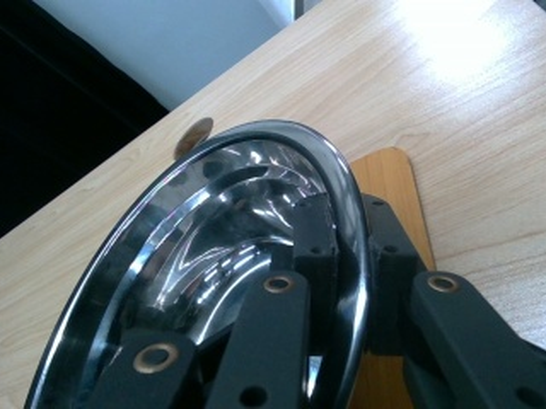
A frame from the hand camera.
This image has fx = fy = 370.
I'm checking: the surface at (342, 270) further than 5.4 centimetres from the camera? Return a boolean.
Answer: True
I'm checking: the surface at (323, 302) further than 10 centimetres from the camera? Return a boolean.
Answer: False
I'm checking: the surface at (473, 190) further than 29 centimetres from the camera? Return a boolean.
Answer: False
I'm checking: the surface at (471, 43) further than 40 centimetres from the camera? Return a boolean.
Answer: False
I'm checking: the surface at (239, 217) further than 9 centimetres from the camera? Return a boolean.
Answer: True
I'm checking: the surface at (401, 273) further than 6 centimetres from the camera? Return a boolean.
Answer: True
